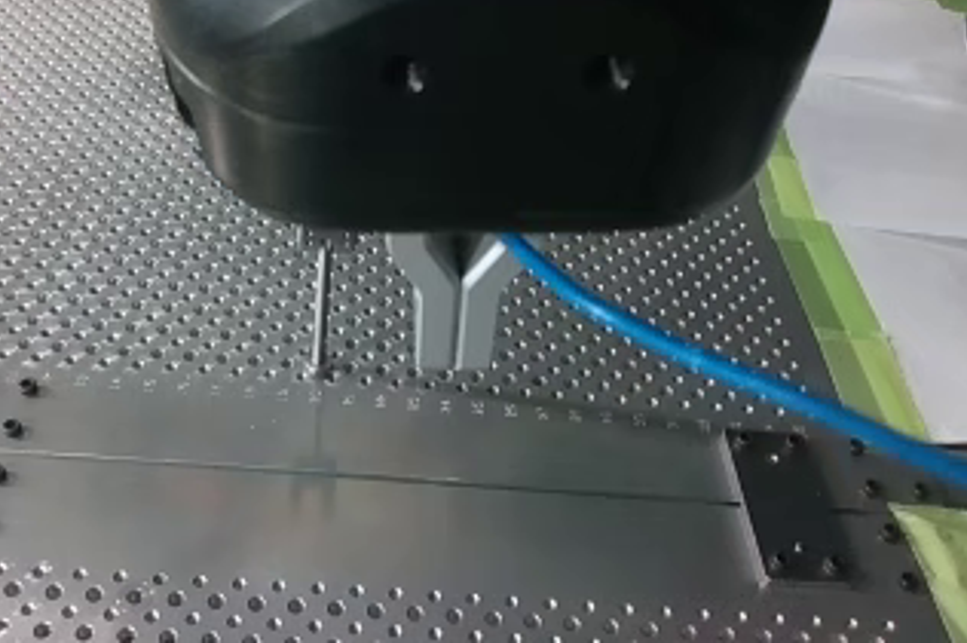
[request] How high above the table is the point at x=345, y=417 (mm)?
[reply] 0 mm
